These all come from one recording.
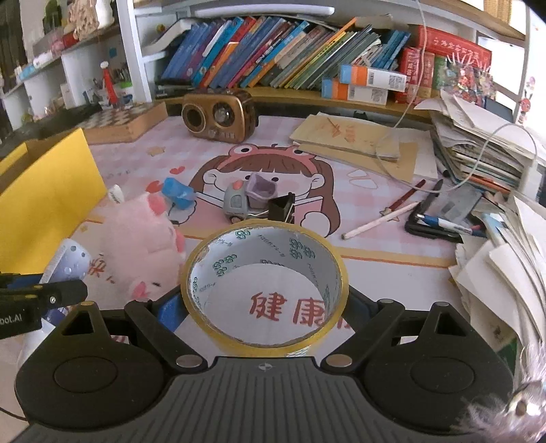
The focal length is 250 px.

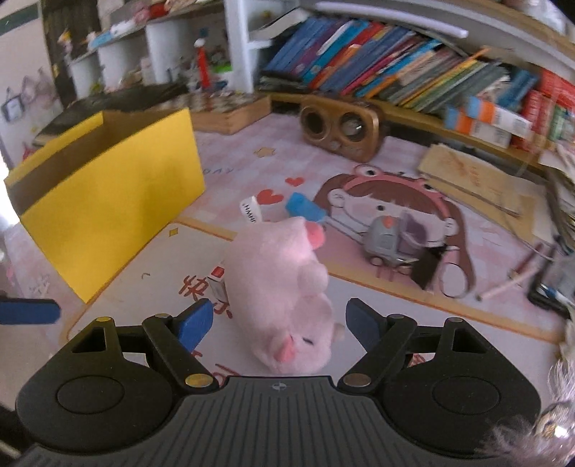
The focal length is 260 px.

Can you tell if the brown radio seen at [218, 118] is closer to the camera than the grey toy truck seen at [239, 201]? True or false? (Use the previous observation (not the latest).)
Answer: false
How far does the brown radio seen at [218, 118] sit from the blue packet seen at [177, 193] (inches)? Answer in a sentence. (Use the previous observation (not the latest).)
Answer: Taking depth into account, the blue packet seen at [177, 193] and the brown radio seen at [218, 118] are 7 inches apart.
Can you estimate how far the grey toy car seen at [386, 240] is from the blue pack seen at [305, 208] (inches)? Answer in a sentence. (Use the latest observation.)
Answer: Going straight from the blue pack seen at [305, 208] to the grey toy car seen at [386, 240] covers 3 inches.
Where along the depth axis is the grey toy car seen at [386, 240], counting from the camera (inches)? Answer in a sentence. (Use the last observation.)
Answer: Along the camera's viewing axis, the grey toy car seen at [386, 240] is 9 inches out.
